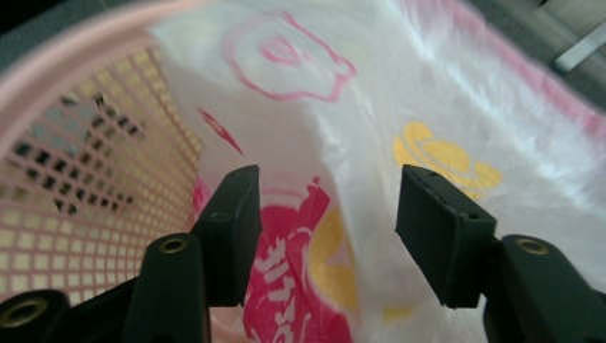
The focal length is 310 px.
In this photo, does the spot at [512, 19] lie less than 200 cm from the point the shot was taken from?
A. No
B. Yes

B

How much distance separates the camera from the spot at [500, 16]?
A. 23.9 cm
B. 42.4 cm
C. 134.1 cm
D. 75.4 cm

C

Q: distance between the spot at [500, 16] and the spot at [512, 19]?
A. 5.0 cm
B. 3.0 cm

A

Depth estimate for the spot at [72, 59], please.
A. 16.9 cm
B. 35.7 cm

A

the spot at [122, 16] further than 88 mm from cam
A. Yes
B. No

A

